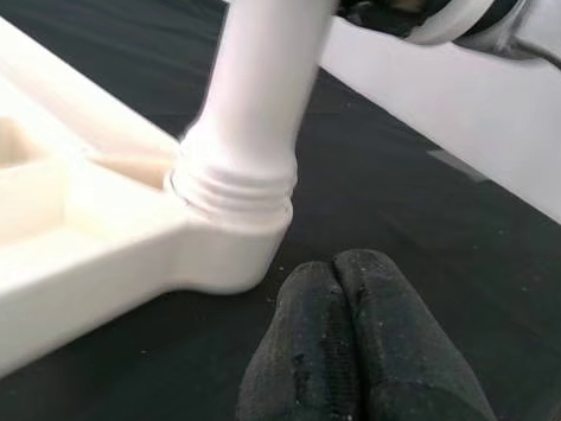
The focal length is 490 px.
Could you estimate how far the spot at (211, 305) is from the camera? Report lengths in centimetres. The range from the camera to the spot at (211, 305) is 25.0 centimetres.
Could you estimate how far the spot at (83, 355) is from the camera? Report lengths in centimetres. The range from the camera to the spot at (83, 355) is 20.5 centimetres.
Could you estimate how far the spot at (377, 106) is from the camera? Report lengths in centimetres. The range from the camera to the spot at (377, 106) is 62.8 centimetres.
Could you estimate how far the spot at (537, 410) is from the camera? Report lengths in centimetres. The range from the camera to the spot at (537, 410) is 27.8 centimetres.
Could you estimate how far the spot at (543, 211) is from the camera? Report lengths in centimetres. The range from the camera to the spot at (543, 211) is 49.9 centimetres.
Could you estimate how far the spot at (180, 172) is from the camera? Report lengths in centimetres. The range from the camera to the spot at (180, 172) is 22.7 centimetres.
